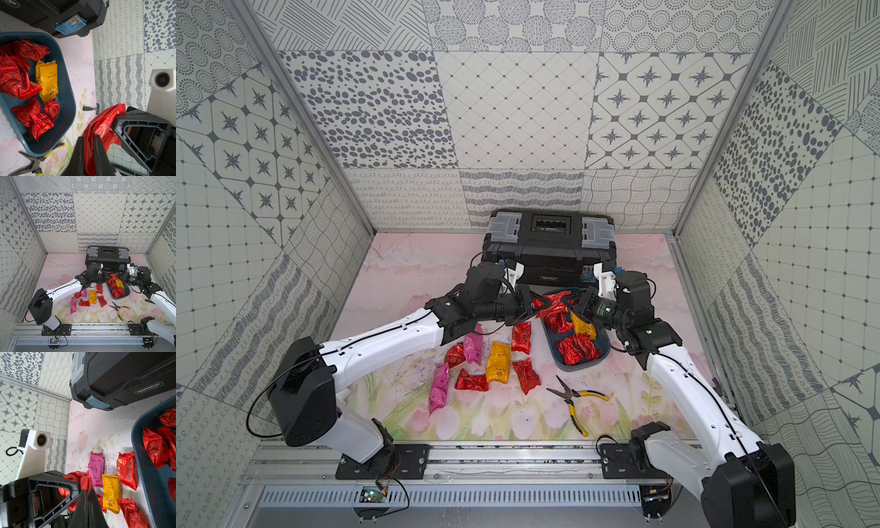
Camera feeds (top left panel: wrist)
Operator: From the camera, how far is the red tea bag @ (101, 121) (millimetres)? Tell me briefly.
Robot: It's about 102mm away.
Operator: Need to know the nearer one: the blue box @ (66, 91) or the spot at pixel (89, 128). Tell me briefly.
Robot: That's the spot at pixel (89, 128).
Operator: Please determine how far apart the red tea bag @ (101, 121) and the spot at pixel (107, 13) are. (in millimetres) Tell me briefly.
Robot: Estimated: 671mm.
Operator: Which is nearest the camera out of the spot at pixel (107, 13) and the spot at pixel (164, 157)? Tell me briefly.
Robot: The closer one is the spot at pixel (164, 157).
